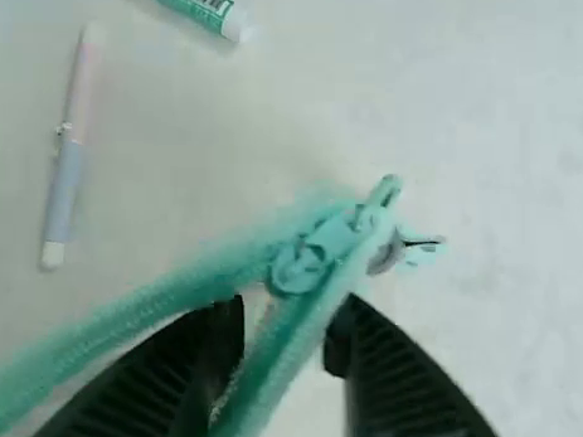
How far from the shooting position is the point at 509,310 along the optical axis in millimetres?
302

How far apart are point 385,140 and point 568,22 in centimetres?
11.6

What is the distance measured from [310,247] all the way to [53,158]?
0.244 meters

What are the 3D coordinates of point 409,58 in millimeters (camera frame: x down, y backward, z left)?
(-88, -318, -65)

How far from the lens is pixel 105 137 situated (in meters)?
0.324

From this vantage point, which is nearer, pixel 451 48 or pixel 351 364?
pixel 351 364

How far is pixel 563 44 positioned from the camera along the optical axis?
1.030 ft

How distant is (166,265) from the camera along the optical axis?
0.314m

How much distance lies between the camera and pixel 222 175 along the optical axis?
0.319 meters

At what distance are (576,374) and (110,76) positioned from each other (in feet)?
0.979

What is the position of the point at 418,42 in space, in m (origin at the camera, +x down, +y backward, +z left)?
(-0.097, -0.319, -0.070)

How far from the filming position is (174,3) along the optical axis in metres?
0.324

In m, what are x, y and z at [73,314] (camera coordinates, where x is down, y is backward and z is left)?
(0.053, -0.315, 0.122)

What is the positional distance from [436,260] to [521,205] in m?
0.053

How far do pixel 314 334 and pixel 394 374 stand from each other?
2.7cm

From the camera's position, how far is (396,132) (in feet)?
1.032

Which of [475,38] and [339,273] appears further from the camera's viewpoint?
[475,38]

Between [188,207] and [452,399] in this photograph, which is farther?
[188,207]

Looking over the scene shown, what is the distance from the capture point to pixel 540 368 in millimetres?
299

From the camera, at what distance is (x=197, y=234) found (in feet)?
1.035

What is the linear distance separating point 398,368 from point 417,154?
219mm
